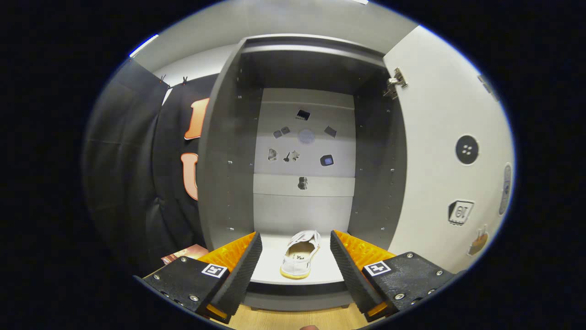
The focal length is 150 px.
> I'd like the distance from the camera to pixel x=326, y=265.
11.3 in.
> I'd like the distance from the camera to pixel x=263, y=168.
19.0 in.
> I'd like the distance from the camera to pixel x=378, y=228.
11.6 in.
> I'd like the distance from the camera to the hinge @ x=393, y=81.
8.0 in.
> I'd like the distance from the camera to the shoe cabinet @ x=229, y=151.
10.6 in.
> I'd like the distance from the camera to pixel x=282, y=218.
18.9 in.
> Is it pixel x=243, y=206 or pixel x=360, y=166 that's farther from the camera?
Pixel x=360, y=166.
